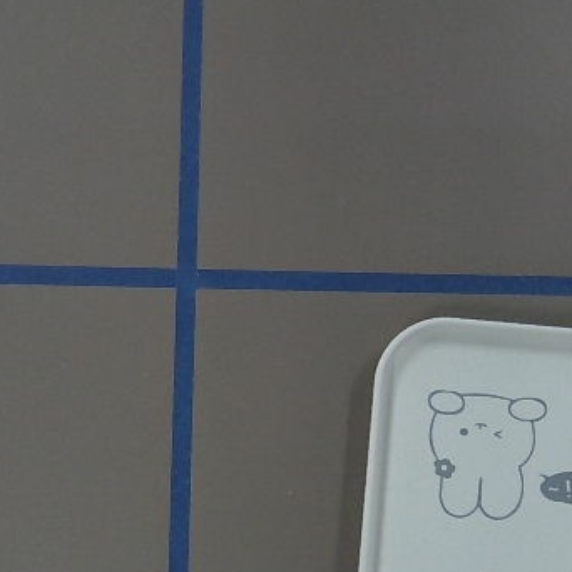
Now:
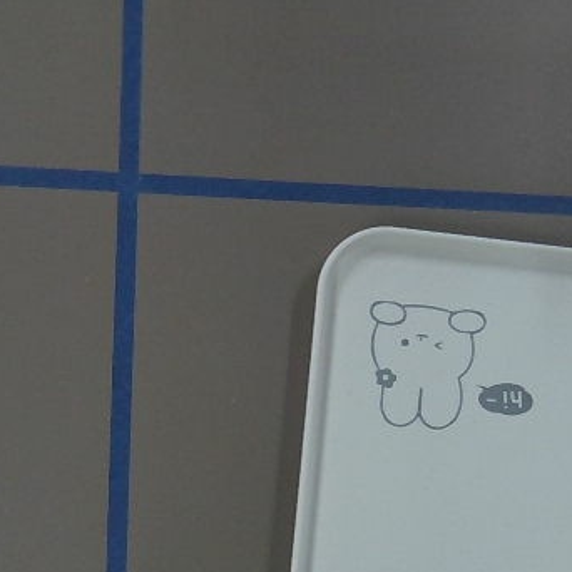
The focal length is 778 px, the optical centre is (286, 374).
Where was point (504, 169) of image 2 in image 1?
[563, 253]
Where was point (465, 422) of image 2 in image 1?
[527, 511]
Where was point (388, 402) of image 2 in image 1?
[447, 492]
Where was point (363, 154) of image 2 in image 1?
[419, 242]
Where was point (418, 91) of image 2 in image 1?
[474, 176]
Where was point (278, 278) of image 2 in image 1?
[334, 369]
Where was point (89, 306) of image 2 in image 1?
[149, 401]
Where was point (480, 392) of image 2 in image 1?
[542, 481]
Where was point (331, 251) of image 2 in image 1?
[389, 343]
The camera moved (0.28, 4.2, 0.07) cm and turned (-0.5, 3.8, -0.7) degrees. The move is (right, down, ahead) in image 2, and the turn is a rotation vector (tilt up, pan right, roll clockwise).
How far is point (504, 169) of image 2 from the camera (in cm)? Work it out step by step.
In image 1: (563, 253)
Lens distortion: small
Without the rotation = (563, 253) rotated by (0.5, -3.8, 0.7) degrees = (508, 252)
Shift in y = 252 - 169 = 83 px
Pixels from centre = 252 - 374 = -122 px
Depth = (focal length × move down - pixels from centre × move ahead) / shift = (778 × 4.2 - (-122) × 0.07) / 83 = (3267.6 - (-8.54)) / 83 = 3276.14 / 83 = 39.5 cm
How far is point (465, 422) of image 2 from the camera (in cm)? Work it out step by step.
In image 1: (527, 511)
Lens distortion: small
Without the rotation = (527, 511) rotated by (0.5, -3.8, 0.7) degrees = (470, 504)
Shift in y = 504 - 422 = 82 px
Pixels from centre = 504 - 374 = 130 px
Depth = (focal length × move down - pixels from centre × move ahead) / shift = (778 × 4.2 - 130 × 0.07) / 82 = (3267.6 - 9.1) / 82 = 3258.5 / 82 = 39.7 cm
